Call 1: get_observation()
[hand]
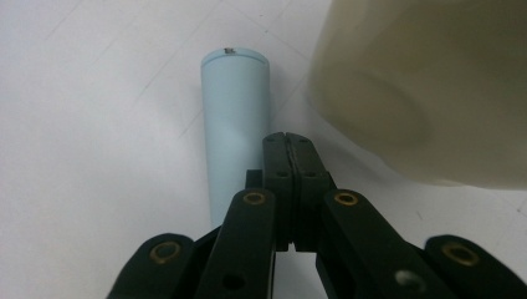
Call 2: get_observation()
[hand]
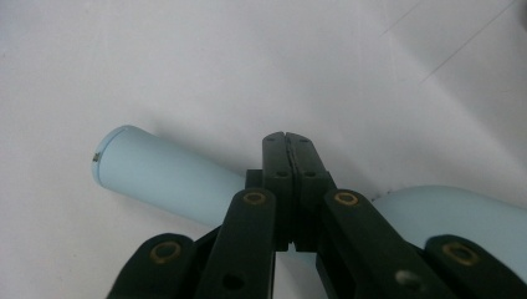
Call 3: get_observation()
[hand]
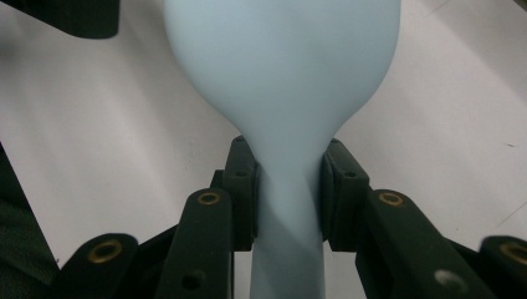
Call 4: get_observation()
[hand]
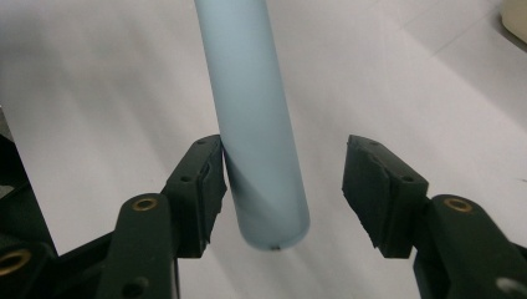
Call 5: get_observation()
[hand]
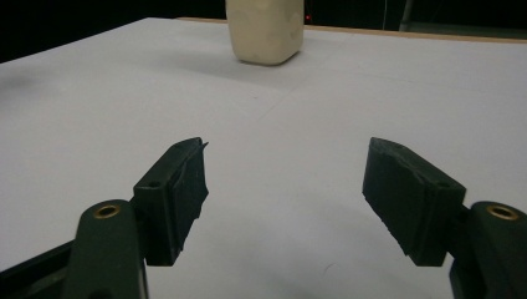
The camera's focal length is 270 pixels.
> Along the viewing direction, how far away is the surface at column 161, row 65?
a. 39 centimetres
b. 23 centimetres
a.
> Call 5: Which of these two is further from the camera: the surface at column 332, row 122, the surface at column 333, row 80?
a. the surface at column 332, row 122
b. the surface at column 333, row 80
b.
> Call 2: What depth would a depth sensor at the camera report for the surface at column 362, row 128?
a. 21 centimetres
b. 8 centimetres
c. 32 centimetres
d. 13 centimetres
d.
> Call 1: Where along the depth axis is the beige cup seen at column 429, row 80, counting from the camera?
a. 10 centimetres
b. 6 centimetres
b.
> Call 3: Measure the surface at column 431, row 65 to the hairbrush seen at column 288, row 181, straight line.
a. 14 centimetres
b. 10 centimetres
a.
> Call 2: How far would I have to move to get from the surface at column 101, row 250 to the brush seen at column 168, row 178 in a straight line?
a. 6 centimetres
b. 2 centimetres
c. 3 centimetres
a.
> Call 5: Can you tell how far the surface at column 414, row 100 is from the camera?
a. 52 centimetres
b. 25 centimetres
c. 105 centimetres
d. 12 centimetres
b.
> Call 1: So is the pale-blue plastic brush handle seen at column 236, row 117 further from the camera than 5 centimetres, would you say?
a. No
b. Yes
b.
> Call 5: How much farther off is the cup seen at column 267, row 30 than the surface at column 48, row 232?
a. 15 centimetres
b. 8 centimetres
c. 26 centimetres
a.
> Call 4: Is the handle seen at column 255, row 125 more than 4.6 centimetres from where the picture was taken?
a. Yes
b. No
a.
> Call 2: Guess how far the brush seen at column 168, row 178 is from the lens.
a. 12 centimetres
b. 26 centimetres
a.
